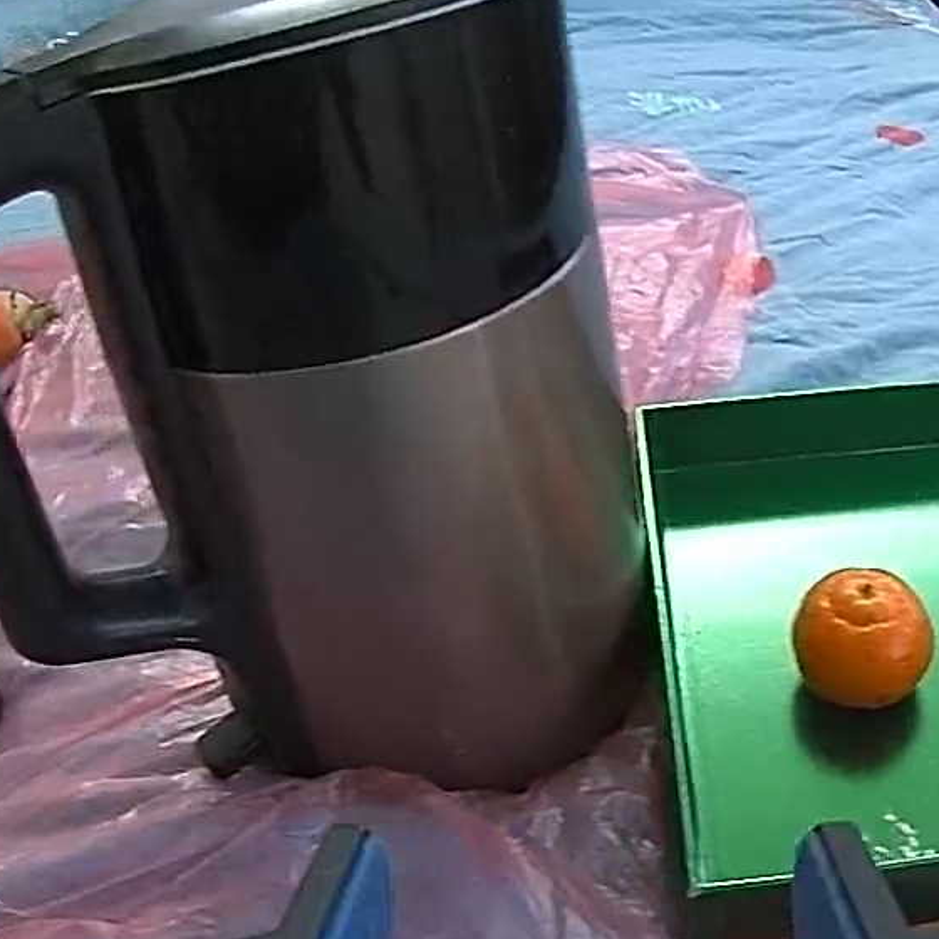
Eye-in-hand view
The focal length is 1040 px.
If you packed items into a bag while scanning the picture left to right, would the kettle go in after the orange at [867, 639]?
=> No
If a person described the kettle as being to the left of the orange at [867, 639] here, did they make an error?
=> No
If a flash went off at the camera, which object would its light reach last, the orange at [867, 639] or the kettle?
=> The orange
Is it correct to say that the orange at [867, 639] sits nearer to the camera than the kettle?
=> No
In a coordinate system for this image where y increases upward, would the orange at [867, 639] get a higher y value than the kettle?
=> No
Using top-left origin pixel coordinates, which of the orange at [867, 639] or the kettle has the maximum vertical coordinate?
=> The orange
